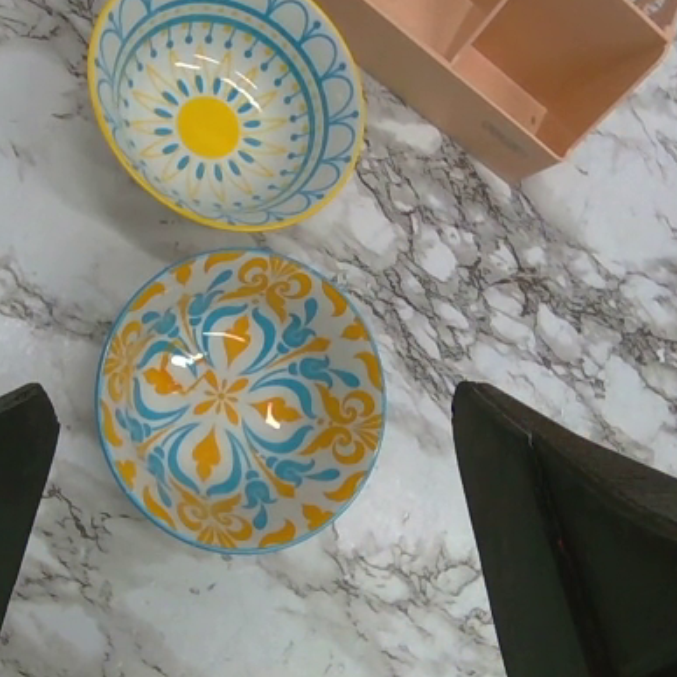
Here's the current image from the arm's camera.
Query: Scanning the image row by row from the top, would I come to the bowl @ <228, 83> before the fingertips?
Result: Yes.
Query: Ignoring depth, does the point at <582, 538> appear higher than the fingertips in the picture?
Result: No.
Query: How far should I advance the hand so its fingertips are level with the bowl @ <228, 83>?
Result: 8.7 in.
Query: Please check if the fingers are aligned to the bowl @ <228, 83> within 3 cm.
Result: No.
